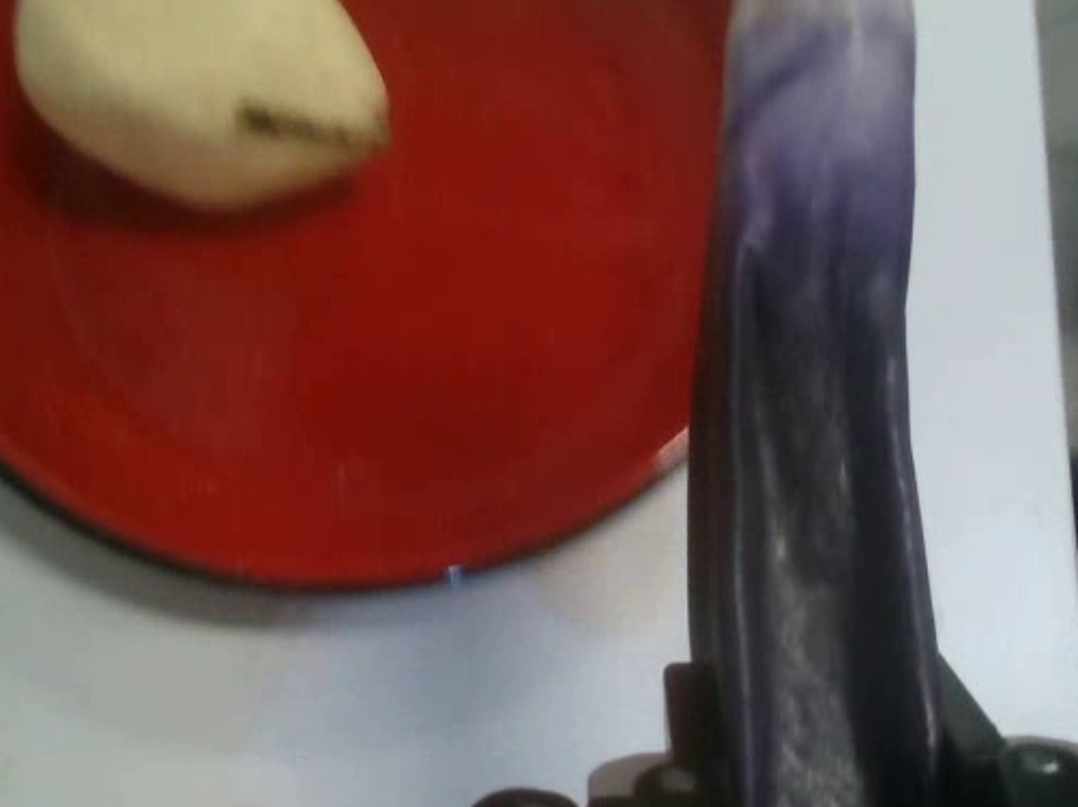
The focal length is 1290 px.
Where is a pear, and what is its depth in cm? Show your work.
Pixel: (196, 97)
Edge pixels: (31, 106), (387, 106)
Size in pixels = 387 - 31 = 356 px
True size ~ 8.8 cm
Distance from the camera = focal length * true size / size in pixels = 1290 * 8.8 / 356 = 31.9 cm
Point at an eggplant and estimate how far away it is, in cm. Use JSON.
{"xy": [823, 494], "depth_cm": 16.7}
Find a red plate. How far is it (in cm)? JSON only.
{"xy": [381, 365], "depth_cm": 36.3}
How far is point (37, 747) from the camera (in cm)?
33.2
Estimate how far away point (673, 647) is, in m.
0.353
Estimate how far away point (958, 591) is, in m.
0.365
